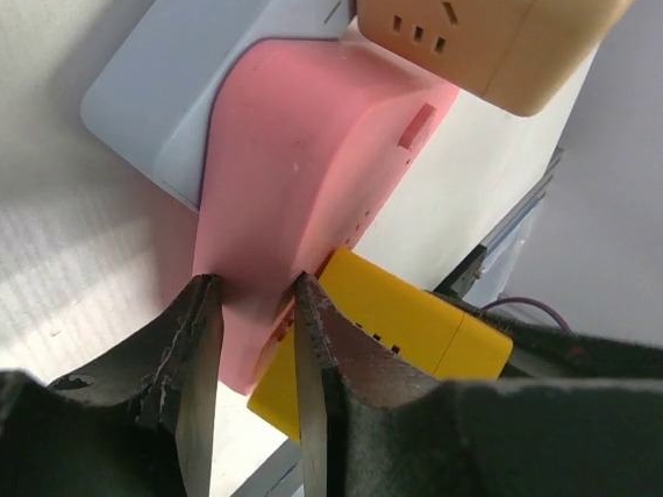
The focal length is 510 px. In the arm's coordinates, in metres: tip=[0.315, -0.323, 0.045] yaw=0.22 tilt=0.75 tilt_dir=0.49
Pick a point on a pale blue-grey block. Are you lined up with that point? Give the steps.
Pale blue-grey block: at (202, 68)
Spot straight below the gripper: (197, 235)
Gap right in the image ≈ -0.007 m
Gap up in the image ≈ 0.065 m
Image right, in the arm's axes = (cos(yaw), sin(yaw)) = (cos(0.22), sin(0.22)) = (0.976, 0.218)
Image up, in the arm's axes = (-sin(yaw), cos(yaw)) = (-0.218, 0.976)
Move = gap right × image right + gap up × image up = -0.007 × (0.976, 0.218) + 0.065 × (-0.218, 0.976) = (-0.021, 0.062) m
Goal = tip + move = (0.315, -0.323) + (-0.021, 0.062) = (0.294, -0.261) m
Length of the move = √((-0.021)² + 0.062²) = 0.065 m
Lined up (within 0.02 m)? 0.065 ≥ 0.02, so no
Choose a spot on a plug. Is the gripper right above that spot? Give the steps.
Plug: at (390, 328)
Spot straight below the gripper: (197, 235)
Gap right in the image ≈ 0.024 m
Gap up in the image ≈ -0.009 m
Image right, in the arm's axes = (cos(yaw), sin(yaw)) = (cos(0.22), sin(0.22)) = (0.976, 0.218)
Image up, in the arm's axes = (-sin(yaw), cos(yaw)) = (-0.218, 0.976)
Move = gap right × image right + gap up × image up = 0.024 × (0.976, 0.218) + (-0.009) × (-0.218, 0.976) = (0.025, -0.004) m
Goal = tip + move = (0.315, -0.323) + (0.025, -0.004) = (0.340, -0.327) m
Length of the move = √(0.025² + (-0.004)²) = 0.025 m
Lined up (within 0.02 m)? 0.025 ≥ 0.02, so no
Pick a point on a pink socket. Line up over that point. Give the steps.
Pink socket: at (307, 161)
Spot straight below the gripper: (197, 235)
Gap right in the image ≈ 0.000 m
Gap up in the image ≈ 0.051 m
Image right, in the arm's axes = (cos(yaw), sin(yaw)) = (cos(0.22), sin(0.22)) = (0.976, 0.218)
Image up, in the arm's axes = (-sin(yaw), cos(yaw)) = (-0.218, 0.976)
Move = gap right × image right + gap up × image up = 0.000 × (0.976, 0.218) + 0.051 × (-0.218, 0.976) = (-0.011, 0.050) m
Goal = tip + move = (0.315, -0.323) + (-0.011, 0.050) = (0.304, -0.273) m
Length of the move = √((-0.011)² + 0.050²) = 0.051 m
Lined up to begin with (within 0.02 m)? 0.051 ≥ 0.02, so no
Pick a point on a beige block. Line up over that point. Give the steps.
Beige block: at (494, 8)
Spot straight below the gripper: (197, 235)
Gap right in the image ≈ 0.042 m
Gap up in the image ≈ 0.077 m
Image right, in the arm's axes = (cos(yaw), sin(yaw)) = (cos(0.22), sin(0.22)) = (0.976, 0.218)
Image up, in the arm's axes = (-sin(yaw), cos(yaw)) = (-0.218, 0.976)
Move = gap right × image right + gap up × image up = 0.042 × (0.976, 0.218) + 0.077 × (-0.218, 0.976) = (0.024, 0.084) m
Goal = tip + move = (0.315, -0.323) + (0.024, 0.084) = (0.339, -0.239) m
Length of the move = √(0.024² + 0.084²) = 0.087 m
Lined up to begin with (within 0.02 m)? 0.087 ≥ 0.02, so no
